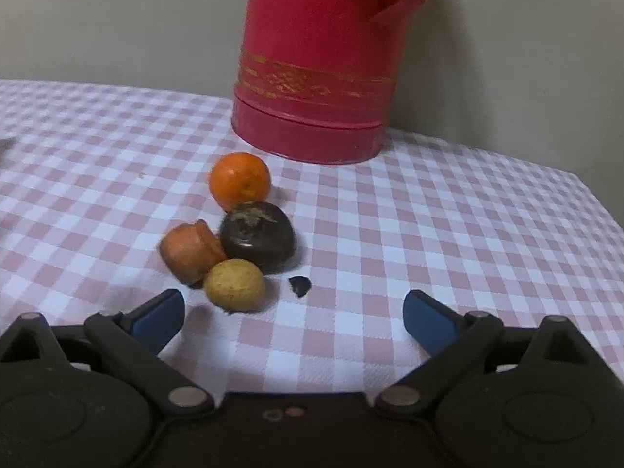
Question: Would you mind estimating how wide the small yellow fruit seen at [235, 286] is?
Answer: The small yellow fruit seen at [235, 286]: about 2.8 cm.

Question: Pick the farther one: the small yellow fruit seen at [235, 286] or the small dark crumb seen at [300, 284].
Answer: The small dark crumb.

